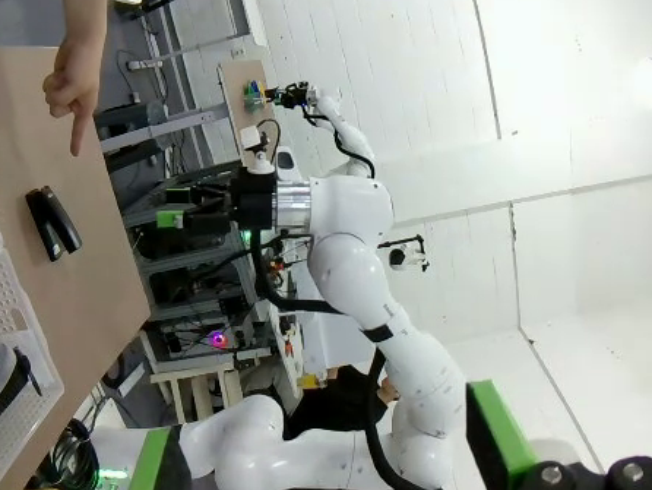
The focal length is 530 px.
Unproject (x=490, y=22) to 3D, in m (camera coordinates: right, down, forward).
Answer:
(1.242, -1.676, 3.645)

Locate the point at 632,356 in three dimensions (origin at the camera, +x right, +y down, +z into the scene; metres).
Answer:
(2.411, 0.847, 3.636)

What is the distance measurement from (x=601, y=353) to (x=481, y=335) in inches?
43.11

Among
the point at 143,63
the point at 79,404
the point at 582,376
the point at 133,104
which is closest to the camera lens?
the point at 79,404

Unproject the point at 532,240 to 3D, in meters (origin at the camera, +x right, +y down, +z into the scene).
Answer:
(1.722, -0.046, 4.206)

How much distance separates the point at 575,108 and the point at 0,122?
13.414ft

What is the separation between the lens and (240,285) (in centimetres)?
278.7

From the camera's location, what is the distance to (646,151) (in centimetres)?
387.7

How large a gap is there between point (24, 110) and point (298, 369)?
2153 millimetres

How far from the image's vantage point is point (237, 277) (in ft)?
9.199

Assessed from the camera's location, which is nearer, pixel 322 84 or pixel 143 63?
pixel 143 63

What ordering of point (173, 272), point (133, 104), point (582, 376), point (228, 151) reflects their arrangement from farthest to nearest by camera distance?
point (228, 151)
point (582, 376)
point (173, 272)
point (133, 104)

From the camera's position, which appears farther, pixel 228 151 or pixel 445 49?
pixel 228 151

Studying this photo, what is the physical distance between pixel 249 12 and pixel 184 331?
6.141ft

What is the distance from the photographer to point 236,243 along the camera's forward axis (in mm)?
2557

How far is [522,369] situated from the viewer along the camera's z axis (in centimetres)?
389.0

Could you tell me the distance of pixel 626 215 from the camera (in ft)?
13.383

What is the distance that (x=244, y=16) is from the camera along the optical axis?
2.884 meters

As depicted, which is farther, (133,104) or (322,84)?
(322,84)

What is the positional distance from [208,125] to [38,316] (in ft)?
11.663

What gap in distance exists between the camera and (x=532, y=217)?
414.0 cm

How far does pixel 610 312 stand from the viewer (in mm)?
4268

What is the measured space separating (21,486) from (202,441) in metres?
0.408
